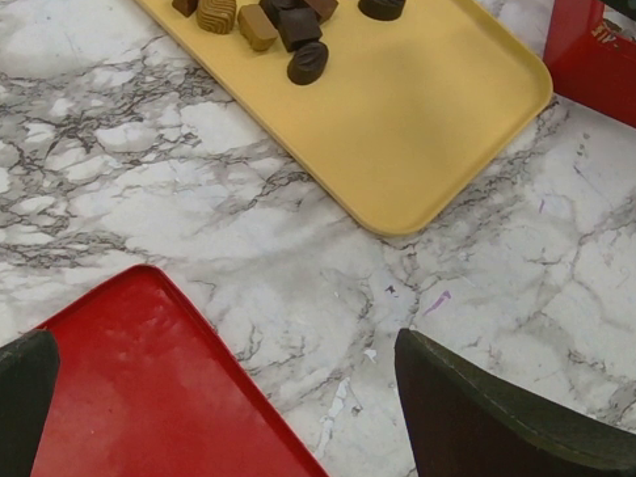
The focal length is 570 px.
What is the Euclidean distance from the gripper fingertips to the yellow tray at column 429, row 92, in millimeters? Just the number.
355
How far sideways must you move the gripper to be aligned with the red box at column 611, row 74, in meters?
right by 0.283
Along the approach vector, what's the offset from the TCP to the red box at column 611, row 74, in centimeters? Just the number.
30.6
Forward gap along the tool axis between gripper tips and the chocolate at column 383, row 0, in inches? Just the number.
14.1
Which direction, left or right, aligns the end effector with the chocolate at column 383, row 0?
right
